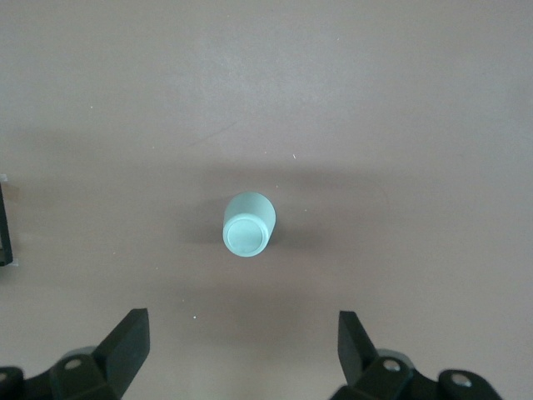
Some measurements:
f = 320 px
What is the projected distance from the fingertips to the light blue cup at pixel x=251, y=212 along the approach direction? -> 236 mm
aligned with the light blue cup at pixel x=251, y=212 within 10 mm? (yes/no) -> no
